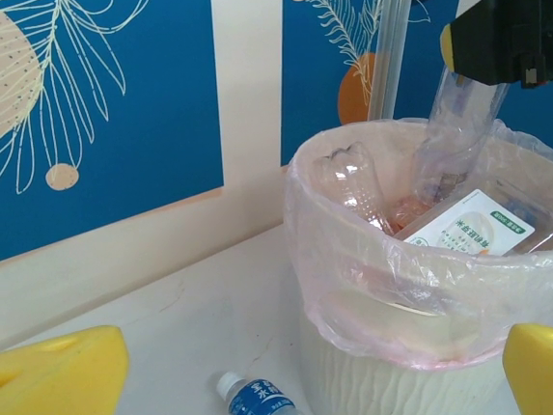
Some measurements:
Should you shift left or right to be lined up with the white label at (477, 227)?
right

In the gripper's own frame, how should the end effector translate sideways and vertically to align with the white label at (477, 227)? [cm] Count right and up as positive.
[13.4, -7.9]

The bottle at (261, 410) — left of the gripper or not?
Yes.

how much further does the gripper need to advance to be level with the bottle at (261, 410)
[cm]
18.4

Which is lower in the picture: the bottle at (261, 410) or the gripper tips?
The bottle at (261, 410).

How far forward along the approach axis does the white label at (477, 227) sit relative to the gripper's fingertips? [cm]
20.1

